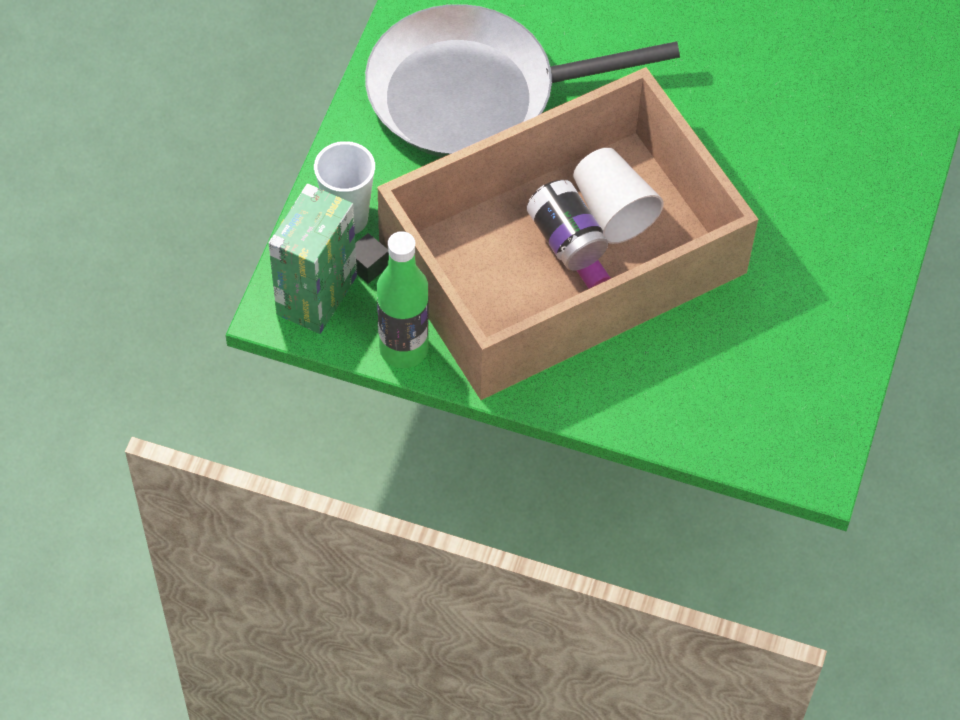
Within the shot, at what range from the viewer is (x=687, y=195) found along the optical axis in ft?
9.676

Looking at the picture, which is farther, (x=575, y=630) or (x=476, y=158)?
(x=476, y=158)

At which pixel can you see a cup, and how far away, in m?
(616,195), 2.868 m

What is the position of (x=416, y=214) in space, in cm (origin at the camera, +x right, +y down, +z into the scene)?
(-7.9, -18.0, 289.9)

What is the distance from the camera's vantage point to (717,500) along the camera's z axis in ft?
11.837

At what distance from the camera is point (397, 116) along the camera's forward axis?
302.3cm

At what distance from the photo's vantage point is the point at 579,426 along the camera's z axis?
2.801 metres

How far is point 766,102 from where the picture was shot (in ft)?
10.004

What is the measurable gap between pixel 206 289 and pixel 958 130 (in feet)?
4.316

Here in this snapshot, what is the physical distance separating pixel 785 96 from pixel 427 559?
858 mm

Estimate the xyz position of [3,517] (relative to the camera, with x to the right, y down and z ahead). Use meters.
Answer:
(-0.727, 0.240, 3.572)

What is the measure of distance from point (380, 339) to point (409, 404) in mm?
876

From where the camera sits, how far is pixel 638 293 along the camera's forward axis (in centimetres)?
280.5

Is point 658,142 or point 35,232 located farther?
point 35,232

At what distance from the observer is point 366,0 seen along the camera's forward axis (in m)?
4.093

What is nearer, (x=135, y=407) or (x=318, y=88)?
(x=135, y=407)

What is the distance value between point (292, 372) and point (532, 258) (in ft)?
2.902

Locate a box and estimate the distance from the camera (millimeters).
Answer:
[313, 258], 2722 millimeters

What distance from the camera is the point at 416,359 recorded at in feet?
9.277
